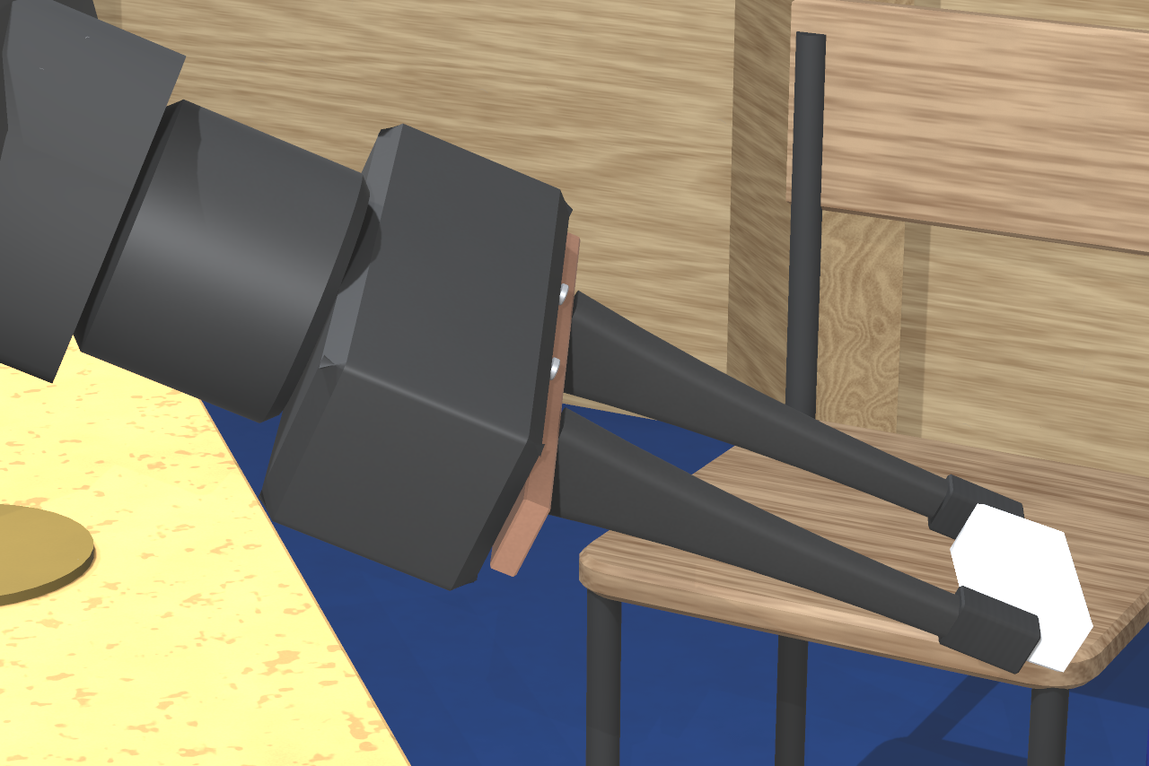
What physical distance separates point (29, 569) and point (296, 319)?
50.1 cm

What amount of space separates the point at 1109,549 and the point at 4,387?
1336 millimetres

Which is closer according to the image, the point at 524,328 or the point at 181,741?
the point at 524,328

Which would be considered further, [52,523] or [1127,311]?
[1127,311]

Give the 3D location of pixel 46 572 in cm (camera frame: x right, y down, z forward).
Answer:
(-19.3, 6.9, 111.2)

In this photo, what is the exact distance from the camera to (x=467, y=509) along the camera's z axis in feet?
2.060

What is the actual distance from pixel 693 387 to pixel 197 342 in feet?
0.401

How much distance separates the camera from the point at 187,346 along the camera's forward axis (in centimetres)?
64.5

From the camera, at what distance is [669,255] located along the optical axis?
409.7 centimetres

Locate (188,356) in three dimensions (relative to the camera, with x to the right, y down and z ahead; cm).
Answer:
(-8.2, -0.6, 64.7)

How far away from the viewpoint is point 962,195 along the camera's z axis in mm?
2624

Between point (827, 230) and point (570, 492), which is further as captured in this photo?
point (827, 230)

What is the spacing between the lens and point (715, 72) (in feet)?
13.079

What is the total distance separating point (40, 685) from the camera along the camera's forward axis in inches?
40.38

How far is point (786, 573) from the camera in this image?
26.21 inches

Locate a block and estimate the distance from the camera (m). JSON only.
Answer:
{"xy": [1026, 578], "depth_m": 0.687}

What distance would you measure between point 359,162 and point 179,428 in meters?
3.041

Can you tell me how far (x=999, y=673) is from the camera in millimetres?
2281
